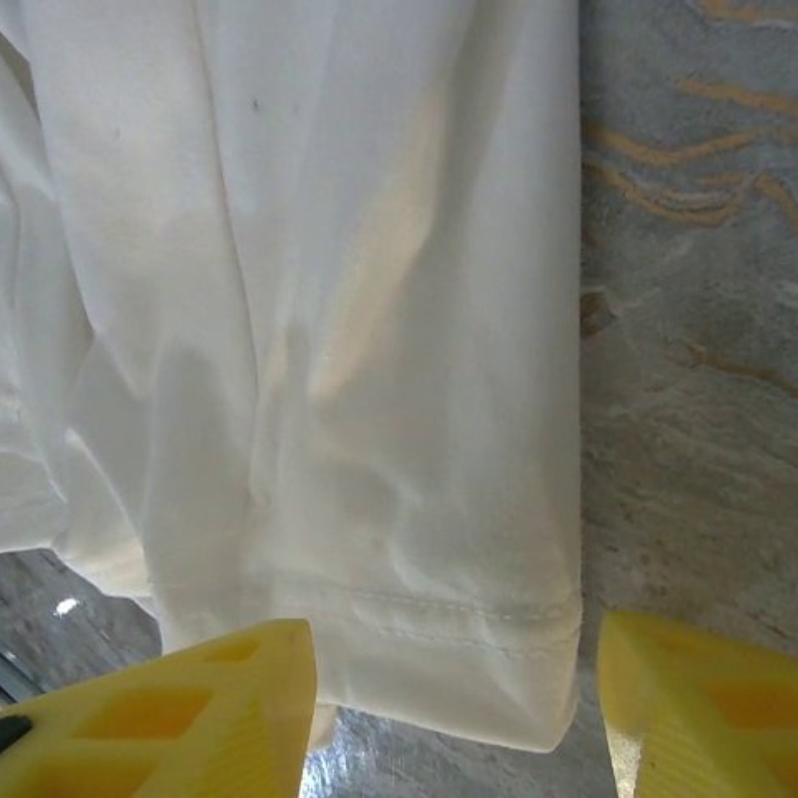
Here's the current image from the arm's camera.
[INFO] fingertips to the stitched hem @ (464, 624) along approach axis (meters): 0.008
